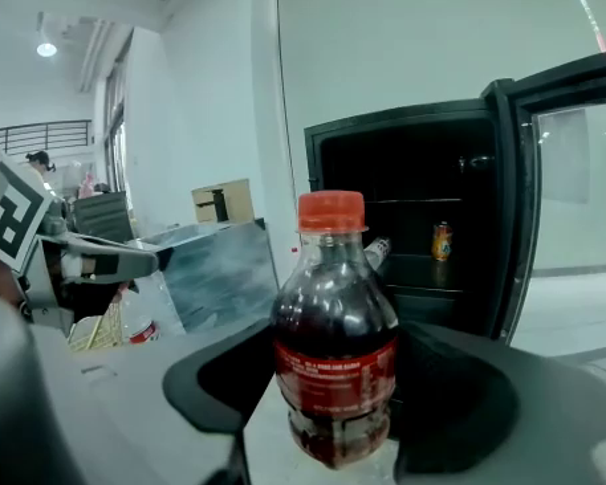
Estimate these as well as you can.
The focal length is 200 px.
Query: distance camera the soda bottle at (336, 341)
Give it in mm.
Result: Approximately 66 mm.
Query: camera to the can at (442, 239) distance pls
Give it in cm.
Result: Approximately 48.6 cm.
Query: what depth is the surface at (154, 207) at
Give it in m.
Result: Approximately 1.771 m.
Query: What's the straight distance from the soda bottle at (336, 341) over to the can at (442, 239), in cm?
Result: Approximately 56.9 cm.
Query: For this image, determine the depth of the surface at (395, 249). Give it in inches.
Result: Approximately 24.0 in.
